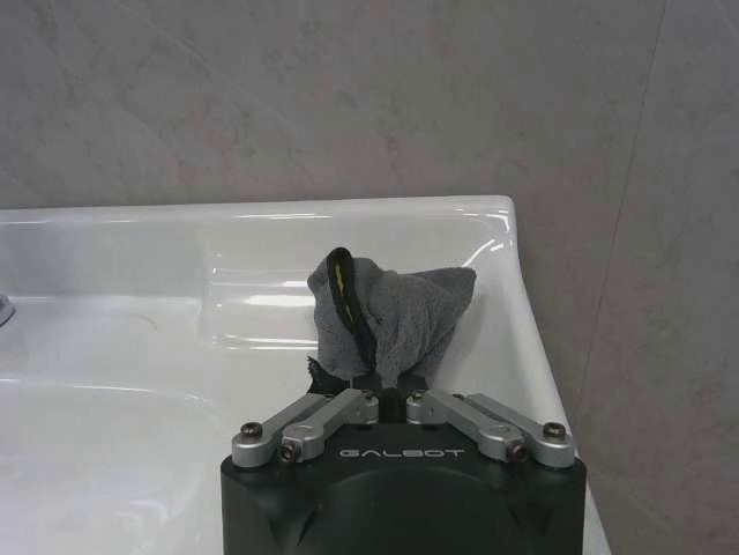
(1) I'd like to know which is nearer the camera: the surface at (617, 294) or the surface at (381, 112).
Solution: the surface at (381, 112)
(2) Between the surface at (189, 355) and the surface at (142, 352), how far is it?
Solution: 0.035 metres
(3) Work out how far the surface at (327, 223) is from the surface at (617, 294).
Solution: 0.229 metres
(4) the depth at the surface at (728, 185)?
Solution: 0.293 metres
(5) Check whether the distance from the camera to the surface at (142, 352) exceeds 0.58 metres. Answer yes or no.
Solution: no
